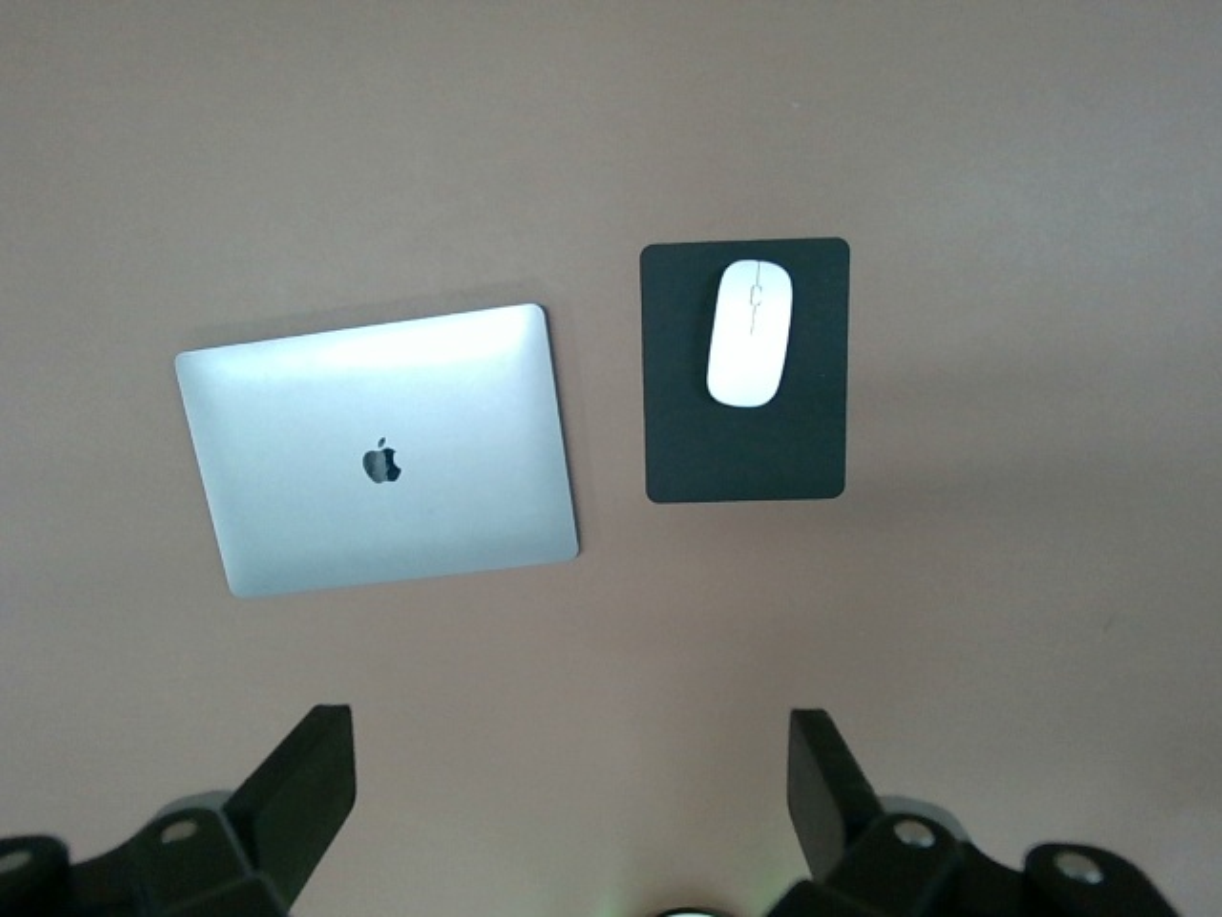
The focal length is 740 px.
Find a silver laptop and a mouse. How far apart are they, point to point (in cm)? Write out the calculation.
Silver laptop: pixel (379, 453), depth ~ 60.8 cm
Mouse: pixel (749, 344), depth ~ 56.9 cm
Gap across the image ~ 30.9 cm
Depth gap = 60.8 - 56.9 = 3.9 cm
Distance = sqrt(gap across the image**2 + depth gap**2) = sqrt(30.9**2 + 3.9**2) = 31.1 cm
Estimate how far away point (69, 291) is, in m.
0.60
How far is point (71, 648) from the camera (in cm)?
65.8
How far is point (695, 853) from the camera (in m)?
0.69
